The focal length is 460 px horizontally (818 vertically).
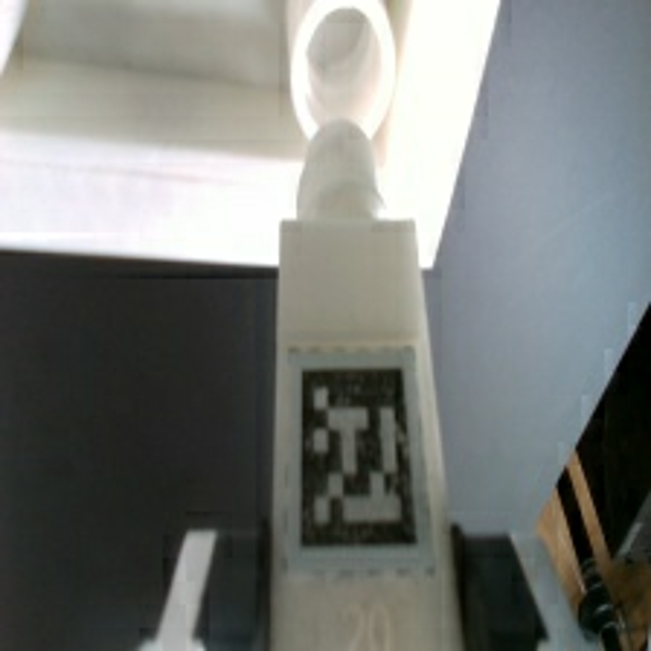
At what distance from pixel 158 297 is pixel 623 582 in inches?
99.61

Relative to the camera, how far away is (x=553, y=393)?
0.28 metres

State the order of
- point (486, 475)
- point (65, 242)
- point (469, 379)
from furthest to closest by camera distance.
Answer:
point (486, 475) > point (469, 379) > point (65, 242)

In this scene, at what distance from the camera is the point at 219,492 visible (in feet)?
0.92

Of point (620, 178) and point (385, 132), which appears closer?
point (385, 132)

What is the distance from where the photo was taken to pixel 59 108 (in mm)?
150

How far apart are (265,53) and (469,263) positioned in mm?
114

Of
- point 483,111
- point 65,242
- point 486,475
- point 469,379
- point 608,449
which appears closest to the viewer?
point 65,242

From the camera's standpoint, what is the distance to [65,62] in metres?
0.16

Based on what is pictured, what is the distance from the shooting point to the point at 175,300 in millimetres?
213

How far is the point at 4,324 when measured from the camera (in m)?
0.21

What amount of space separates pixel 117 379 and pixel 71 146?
0.324 feet

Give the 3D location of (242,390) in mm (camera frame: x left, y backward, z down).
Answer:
(47, -244, 21)

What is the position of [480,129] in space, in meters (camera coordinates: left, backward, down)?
(-0.063, -0.194, -0.045)

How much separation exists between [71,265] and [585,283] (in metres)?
0.25

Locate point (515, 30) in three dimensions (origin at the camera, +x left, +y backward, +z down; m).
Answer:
(-0.071, -0.177, -0.063)

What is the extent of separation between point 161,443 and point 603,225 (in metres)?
0.24

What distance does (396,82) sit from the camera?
0.15m

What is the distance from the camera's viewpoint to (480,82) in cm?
18.5

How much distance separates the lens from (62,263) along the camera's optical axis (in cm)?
19.8

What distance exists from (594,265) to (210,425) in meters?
0.21

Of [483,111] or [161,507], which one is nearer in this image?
[483,111]

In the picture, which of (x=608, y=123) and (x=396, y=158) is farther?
(x=608, y=123)
